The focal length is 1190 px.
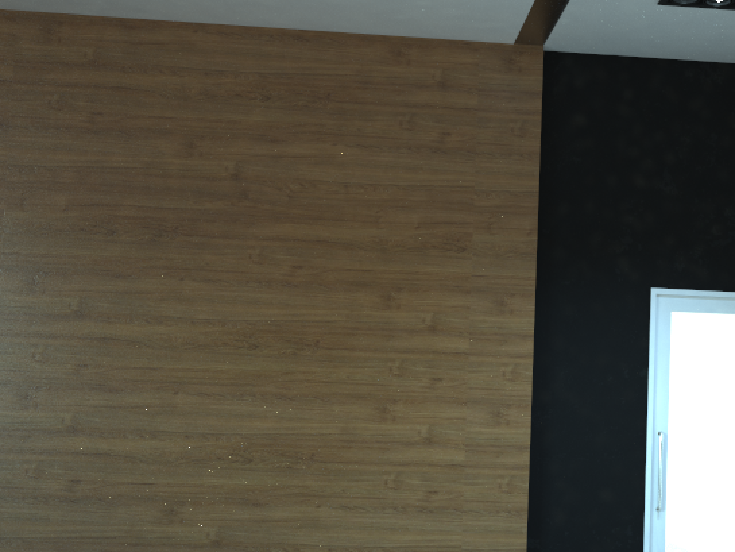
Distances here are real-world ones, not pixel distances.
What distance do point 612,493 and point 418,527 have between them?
1.29 m

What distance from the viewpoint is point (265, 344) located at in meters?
7.61

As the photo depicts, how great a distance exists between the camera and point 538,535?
762cm

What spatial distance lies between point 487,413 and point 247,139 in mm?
2324

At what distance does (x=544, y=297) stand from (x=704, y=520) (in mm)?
1809

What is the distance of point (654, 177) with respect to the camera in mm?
7861

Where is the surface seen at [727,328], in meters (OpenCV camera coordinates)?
(2.40, 0.35, 7.80)

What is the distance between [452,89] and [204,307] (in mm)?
2118

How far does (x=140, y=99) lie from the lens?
774 centimetres

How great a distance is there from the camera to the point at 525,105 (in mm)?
7788

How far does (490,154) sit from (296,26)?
4.87 ft

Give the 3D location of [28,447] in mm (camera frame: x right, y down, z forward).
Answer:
(-2076, 1058, 7522)

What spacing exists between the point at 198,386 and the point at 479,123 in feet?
8.07

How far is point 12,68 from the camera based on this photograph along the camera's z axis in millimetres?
7742

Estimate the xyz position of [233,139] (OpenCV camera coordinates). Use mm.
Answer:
(-842, -864, 7726)

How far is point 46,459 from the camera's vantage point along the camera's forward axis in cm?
752

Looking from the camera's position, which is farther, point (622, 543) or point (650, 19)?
point (622, 543)

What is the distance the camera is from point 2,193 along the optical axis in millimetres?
7672

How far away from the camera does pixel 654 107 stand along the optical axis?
25.9ft

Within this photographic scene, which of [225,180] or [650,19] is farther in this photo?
[225,180]

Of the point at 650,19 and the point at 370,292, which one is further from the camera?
the point at 370,292
